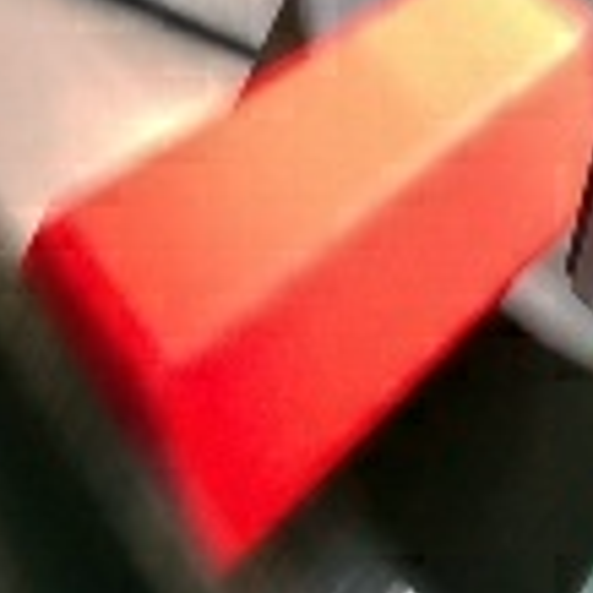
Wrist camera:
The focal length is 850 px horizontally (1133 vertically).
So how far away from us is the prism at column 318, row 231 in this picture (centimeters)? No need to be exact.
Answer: Approximately 12 cm
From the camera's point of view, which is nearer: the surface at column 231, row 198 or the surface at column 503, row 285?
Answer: The surface at column 231, row 198
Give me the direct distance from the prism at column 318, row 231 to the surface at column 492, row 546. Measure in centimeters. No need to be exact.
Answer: Approximately 9 cm
